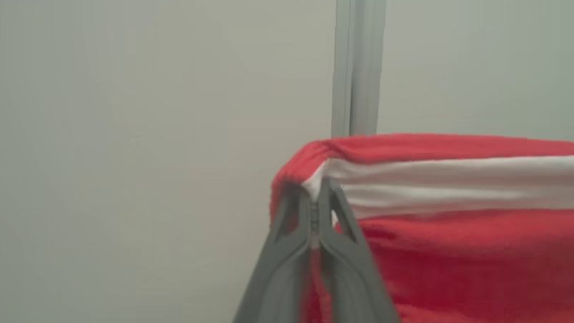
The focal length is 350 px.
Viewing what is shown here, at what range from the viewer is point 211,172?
0.39m

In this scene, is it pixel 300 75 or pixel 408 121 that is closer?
pixel 300 75

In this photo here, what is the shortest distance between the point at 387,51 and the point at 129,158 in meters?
0.33

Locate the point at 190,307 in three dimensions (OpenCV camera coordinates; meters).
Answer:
(-0.108, 0.163, 0.405)

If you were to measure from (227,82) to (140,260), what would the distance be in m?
0.20

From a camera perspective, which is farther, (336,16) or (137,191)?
(336,16)

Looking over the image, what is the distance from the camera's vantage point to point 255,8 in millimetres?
373

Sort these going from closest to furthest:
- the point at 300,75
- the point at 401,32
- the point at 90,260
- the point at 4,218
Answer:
1. the point at 4,218
2. the point at 90,260
3. the point at 300,75
4. the point at 401,32

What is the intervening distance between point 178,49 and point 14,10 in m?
0.13

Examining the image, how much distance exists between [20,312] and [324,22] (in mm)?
423

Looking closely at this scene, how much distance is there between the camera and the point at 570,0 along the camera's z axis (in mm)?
534

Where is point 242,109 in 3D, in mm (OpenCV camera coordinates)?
(-47, -56, 387)

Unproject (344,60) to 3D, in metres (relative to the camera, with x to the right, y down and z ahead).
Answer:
(0.071, -0.126, 0.435)

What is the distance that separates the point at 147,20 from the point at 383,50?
0.913 feet

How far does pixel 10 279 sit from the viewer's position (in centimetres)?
32.6

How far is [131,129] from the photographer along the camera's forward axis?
34.6cm

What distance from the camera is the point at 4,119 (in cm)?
30.3

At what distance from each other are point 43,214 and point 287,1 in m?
0.31

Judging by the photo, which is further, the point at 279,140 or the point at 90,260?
the point at 279,140

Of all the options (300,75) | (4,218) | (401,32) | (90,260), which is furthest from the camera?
(401,32)

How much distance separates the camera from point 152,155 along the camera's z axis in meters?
0.36

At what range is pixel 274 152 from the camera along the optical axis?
413mm

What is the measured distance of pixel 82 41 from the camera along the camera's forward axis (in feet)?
1.04
